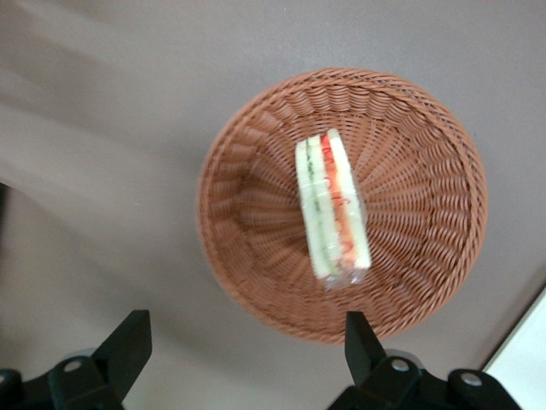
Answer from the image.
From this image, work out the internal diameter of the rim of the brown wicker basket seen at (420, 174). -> around 27.3 cm
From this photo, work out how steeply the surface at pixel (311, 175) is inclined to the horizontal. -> around 49°
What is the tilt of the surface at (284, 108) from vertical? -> around 29°
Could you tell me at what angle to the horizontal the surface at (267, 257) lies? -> around 1°
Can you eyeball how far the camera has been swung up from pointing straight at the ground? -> around 15°
